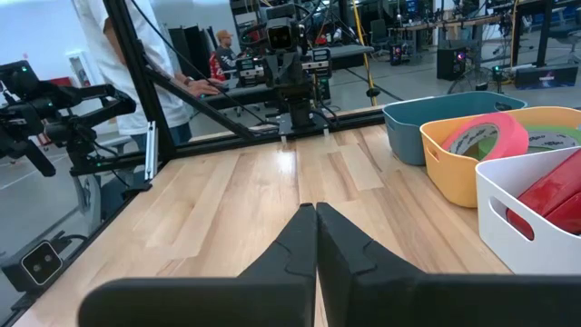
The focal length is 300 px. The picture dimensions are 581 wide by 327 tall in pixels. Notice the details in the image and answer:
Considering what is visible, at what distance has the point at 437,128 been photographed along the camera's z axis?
1.474 ft

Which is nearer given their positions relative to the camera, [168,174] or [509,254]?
[509,254]

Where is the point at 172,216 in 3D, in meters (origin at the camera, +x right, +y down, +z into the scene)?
(-0.196, 0.087, 0.496)

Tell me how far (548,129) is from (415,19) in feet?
13.804

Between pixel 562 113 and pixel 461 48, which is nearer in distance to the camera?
pixel 562 113

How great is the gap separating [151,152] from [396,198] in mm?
562

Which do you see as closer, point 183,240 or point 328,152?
point 183,240

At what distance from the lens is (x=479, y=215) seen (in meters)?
0.315

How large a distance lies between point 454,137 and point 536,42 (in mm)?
4448

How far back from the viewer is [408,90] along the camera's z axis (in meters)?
3.424

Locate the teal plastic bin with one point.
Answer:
(409,136)

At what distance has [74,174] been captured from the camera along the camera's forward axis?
790 millimetres

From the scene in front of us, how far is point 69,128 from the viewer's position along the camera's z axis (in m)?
0.702

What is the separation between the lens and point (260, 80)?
588 mm

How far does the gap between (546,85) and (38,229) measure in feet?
16.322

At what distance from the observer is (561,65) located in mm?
3251

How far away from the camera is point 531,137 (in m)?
0.412

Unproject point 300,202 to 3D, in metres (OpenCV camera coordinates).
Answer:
(0.016, 0.058, 0.466)
